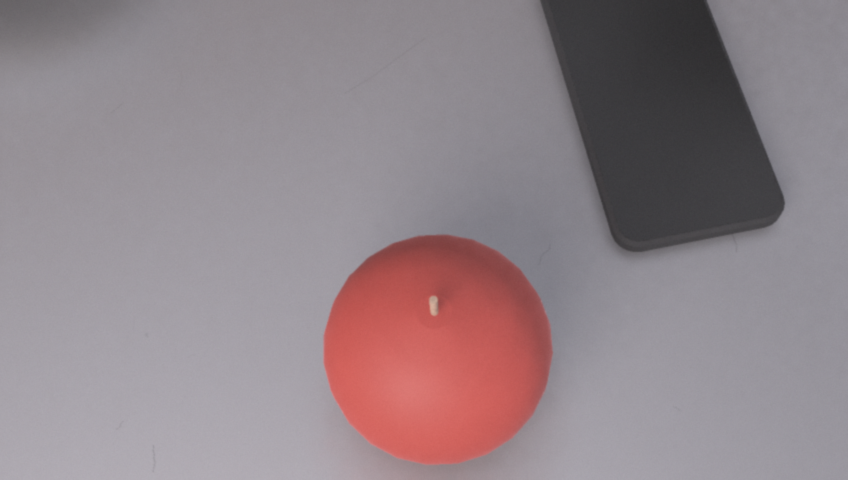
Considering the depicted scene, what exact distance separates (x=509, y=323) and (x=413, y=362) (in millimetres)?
33

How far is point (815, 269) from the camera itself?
0.38 m

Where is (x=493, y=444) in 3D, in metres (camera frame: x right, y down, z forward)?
(0.023, 0.066, 0.318)

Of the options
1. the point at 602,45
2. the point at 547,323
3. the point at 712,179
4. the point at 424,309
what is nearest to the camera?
the point at 424,309

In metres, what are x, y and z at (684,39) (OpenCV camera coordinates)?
(0.111, -0.086, 0.418)

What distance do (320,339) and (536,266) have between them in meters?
0.09

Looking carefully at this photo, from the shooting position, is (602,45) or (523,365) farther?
(602,45)

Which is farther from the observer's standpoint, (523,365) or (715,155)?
(715,155)

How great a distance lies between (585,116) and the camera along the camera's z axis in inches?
15.92

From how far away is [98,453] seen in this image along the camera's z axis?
363mm

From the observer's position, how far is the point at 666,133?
399 mm

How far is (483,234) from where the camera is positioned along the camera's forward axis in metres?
0.39

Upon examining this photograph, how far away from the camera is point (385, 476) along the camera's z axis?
1.164 feet

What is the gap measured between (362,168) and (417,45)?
0.214 feet

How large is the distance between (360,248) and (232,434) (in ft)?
0.29

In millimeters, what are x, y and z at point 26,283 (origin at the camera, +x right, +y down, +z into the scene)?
(-159, 17, 392)

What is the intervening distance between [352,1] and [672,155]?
0.523ft

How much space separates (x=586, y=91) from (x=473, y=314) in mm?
145

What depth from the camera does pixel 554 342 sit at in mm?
373

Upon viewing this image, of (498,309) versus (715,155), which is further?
(715,155)

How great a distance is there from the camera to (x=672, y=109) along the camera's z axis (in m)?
0.40

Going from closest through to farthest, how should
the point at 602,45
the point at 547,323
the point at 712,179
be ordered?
1. the point at 547,323
2. the point at 712,179
3. the point at 602,45

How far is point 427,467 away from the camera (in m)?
0.36
